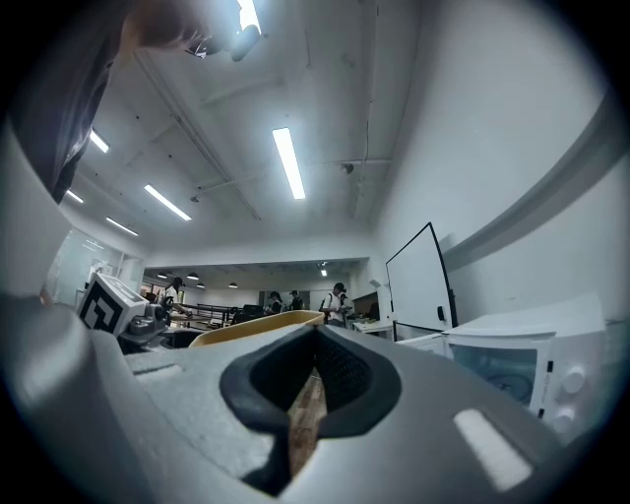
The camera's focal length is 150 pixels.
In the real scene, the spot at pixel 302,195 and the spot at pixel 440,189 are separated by 1.92 meters, point to point.
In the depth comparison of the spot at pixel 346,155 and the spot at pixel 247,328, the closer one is the spot at pixel 247,328.
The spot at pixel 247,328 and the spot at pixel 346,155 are 2.59 meters apart.
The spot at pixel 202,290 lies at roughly 5.66 meters from the camera.
